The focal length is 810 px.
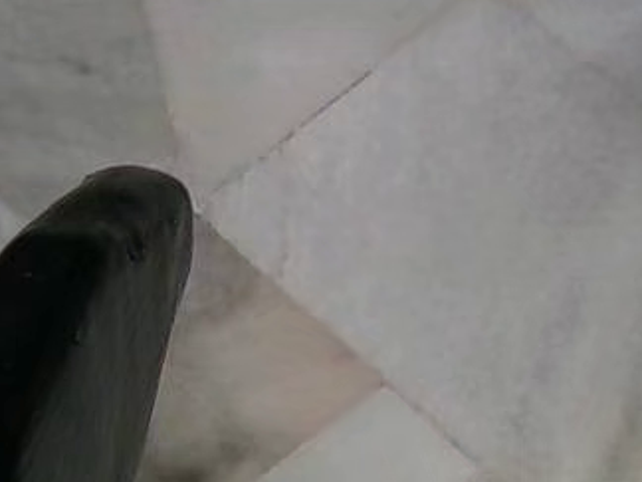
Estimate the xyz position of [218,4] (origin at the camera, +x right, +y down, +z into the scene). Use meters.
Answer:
(-0.087, -0.202, 0.683)

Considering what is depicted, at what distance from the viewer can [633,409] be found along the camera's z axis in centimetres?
64.1

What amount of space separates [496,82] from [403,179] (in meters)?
0.111

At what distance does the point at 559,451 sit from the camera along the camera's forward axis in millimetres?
669

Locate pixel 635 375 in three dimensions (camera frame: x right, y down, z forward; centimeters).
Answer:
(24.9, 10.7, 63.4)

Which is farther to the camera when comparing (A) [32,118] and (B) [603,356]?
(A) [32,118]

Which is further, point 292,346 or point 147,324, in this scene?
point 292,346

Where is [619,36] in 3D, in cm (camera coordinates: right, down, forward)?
(22.7, -15.4, 58.3)

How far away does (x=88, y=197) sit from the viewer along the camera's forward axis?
88 millimetres

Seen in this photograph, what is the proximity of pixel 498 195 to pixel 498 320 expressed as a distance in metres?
0.104

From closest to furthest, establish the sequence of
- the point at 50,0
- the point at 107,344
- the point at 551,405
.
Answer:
1. the point at 107,344
2. the point at 551,405
3. the point at 50,0

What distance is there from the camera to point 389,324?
0.698 meters

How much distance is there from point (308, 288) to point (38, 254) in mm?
644

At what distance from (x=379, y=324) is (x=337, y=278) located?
0.053 m

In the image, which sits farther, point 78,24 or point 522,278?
point 78,24

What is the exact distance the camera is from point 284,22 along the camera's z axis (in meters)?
0.666

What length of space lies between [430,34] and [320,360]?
300 mm

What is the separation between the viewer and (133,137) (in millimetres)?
747

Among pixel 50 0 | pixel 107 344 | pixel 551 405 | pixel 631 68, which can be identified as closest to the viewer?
pixel 107 344

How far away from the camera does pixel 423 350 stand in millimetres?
692

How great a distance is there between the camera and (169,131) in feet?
2.397

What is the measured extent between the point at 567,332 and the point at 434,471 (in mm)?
172

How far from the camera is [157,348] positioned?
9.7 centimetres
